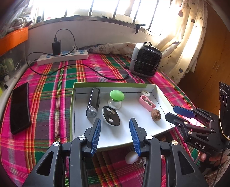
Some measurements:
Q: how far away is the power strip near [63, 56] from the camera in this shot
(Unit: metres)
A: 0.312m.
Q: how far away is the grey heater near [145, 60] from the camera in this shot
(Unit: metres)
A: 0.300m.
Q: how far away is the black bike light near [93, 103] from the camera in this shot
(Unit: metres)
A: 0.168m.
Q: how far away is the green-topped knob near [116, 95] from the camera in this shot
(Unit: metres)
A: 0.192m.
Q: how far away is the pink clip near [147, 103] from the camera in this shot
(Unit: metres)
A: 0.218m.
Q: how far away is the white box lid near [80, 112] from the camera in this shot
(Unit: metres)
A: 0.176m.
